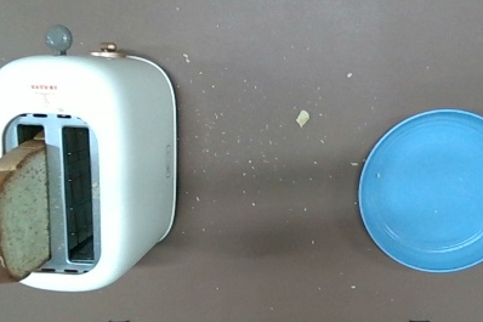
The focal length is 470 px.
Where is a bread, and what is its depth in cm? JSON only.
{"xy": [10, 196], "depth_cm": 37.4}
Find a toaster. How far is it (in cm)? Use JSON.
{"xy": [101, 106], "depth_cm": 41.4}
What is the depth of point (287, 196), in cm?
58.9
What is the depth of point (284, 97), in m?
0.567
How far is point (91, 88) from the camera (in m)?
0.412
